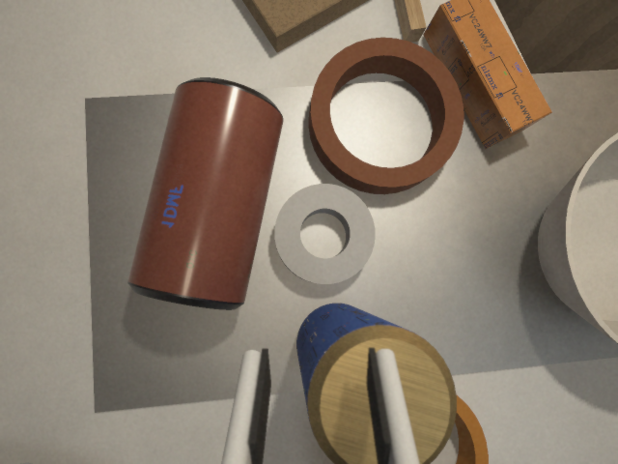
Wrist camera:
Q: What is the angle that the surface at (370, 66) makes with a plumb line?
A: 0°
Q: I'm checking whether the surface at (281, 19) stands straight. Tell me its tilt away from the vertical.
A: 90°
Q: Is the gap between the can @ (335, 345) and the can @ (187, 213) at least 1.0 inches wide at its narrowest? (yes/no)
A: yes
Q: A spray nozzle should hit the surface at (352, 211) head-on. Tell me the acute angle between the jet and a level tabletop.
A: 90°
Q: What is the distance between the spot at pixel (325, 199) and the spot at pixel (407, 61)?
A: 4.3 inches
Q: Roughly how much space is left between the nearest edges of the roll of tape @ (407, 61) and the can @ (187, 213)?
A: 0.8 inches
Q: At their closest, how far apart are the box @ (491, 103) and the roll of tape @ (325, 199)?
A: 4.0 inches
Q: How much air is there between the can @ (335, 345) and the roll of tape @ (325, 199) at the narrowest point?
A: 0.5 inches
